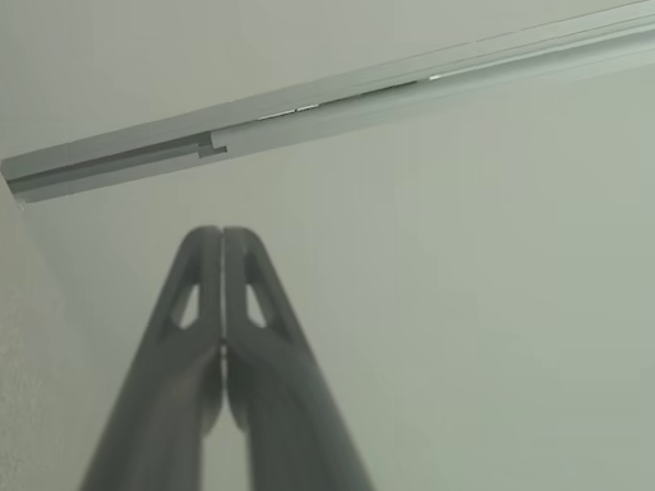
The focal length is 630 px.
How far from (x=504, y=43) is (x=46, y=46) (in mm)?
492

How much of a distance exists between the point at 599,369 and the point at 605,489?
1.006 feet

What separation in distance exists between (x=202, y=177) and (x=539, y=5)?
41.9 cm

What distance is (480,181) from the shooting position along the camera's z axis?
0.807 meters

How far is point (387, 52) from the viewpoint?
685mm

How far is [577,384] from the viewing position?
1047 millimetres

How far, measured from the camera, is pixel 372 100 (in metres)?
0.719

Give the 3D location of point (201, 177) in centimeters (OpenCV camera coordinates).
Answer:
(-15.3, -8.0, 75.4)

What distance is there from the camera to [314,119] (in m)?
0.724

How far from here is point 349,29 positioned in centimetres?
66.0

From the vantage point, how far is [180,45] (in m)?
0.641

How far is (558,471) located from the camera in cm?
117.1

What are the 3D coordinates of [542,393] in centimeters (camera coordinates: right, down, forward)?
(31.9, 22.1, 105.0)

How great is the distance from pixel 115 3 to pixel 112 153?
18.3 cm

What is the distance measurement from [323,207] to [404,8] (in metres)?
0.263

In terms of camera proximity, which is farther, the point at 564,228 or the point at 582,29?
the point at 564,228

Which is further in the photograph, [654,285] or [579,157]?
[654,285]

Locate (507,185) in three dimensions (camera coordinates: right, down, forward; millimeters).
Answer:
(219, -75, 814)

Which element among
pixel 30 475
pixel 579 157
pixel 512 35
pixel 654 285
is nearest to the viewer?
pixel 30 475

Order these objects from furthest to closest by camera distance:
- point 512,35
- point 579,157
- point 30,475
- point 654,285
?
1. point 654,285
2. point 579,157
3. point 512,35
4. point 30,475

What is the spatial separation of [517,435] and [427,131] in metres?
0.583

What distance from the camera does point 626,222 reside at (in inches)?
34.28

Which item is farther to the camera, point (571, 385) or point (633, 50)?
point (571, 385)
